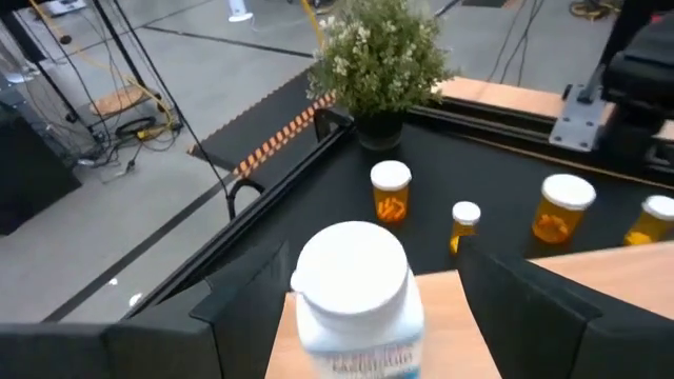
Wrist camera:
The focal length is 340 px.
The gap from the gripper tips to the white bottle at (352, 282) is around 1.3 centimetres.
